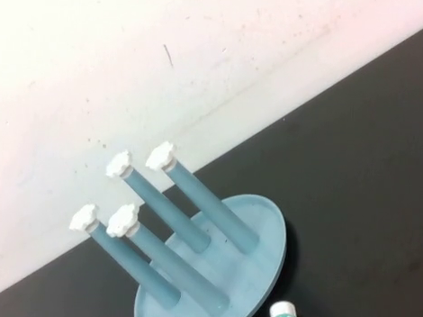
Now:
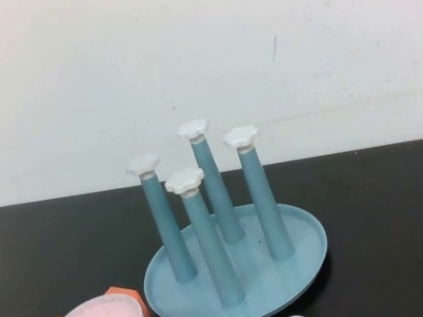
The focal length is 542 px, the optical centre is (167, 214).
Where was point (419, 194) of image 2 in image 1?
[352, 137]
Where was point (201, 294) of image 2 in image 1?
[189, 313]
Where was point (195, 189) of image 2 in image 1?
[136, 224]
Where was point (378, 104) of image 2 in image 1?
[284, 67]
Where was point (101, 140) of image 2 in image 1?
[51, 200]
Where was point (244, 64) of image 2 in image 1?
[147, 81]
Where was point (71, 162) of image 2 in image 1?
[34, 231]
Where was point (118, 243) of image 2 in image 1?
[103, 292]
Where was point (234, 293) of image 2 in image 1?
[217, 301]
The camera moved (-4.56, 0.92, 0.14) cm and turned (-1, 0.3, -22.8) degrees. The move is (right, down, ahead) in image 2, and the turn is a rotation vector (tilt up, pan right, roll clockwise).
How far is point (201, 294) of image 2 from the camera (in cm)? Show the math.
Match in image 1: (189, 313)
Lens distortion: small
Without the rotation = (189, 313) rotated by (1, -0.3, 22.8) degrees = (148, 304)
Shift in x = 148 - 201 = -53 px
Pixels from centre = 148 - 167 = -19 px
Depth = (focal length · move right - pixels from centre · move ahead) / shift = (542 · (-4.56) - (-19) · 0.14) / (-53) = (-2471.52 - (-2.66)) / (-53) = -2468.86 / (-53) = 46.6 cm
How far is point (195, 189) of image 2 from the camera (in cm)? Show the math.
Match in image 1: (136, 224)
Lens distortion: small
Without the rotation = (136, 224) rotated by (1, -0.3, 22.8) degrees = (134, 201)
Shift in x = 134 - 195 = -61 px
Pixels from centre = 134 - 167 = -33 px
Depth = (focal length · move right - pixels from centre · move ahead) / shift = (542 · (-4.56) - (-33) · 0.14) / (-61) = (-2471.52 - (-4.62)) / (-61) = -2466.9 / (-61) = 40.4 cm
